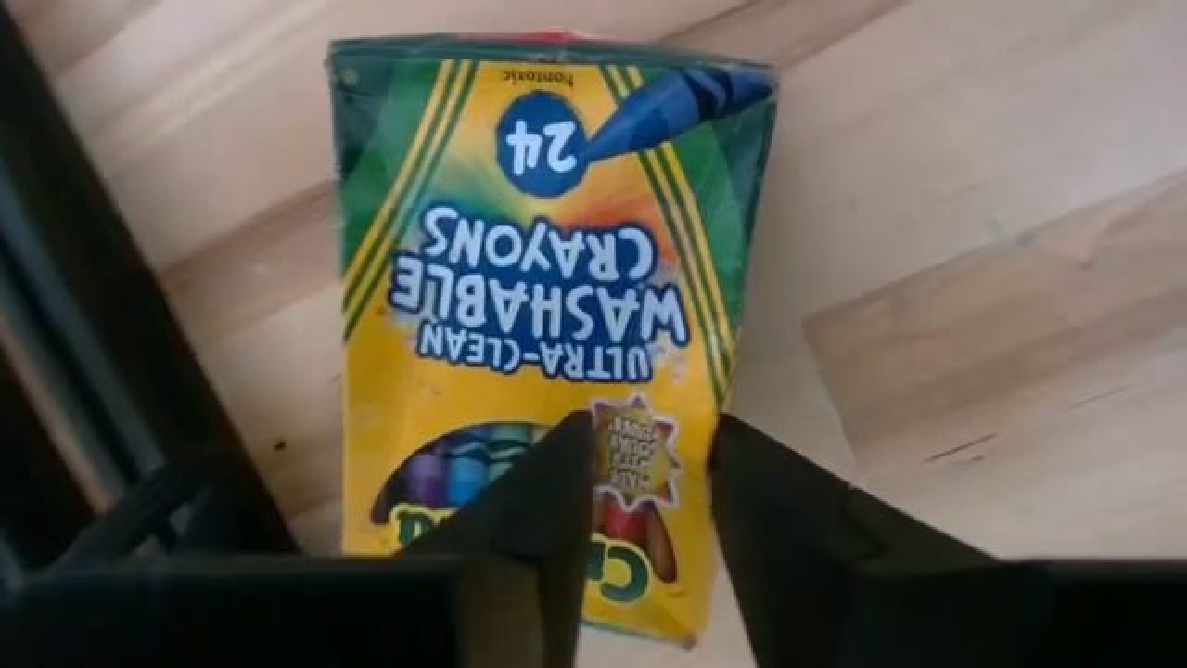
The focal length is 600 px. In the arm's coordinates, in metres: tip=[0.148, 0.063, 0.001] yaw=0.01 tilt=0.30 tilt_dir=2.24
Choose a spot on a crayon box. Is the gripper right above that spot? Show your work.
Crayon box: at (553, 154)
Where the gripper would land: (654, 444)
Error right in the image ≈ -0.014 m
Error up in the image ≈ 0.049 m
Image right, in the arm's axes = (cos(yaw), sin(yaw)) = (cos(0.01), sin(0.01)) = (1.000, 0.010)
Image up, in the arm's axes = (-sin(yaw), cos(yaw)) = (-0.010, 1.000)
Move = error right · image right + error up · image up = -0.014 · (1.000, 0.010) + 0.049 · (-0.010, 1.000) = (-0.014, 0.049) m
New position = tip + move = (0.148, 0.063) + (-0.014, 0.049) = (0.134, 0.112) m
Distance to move = √((-0.014)² + 0.049²) = 0.051 m
Lined up (within 0.02 m)? 0.051 ≥ 0.02, so no
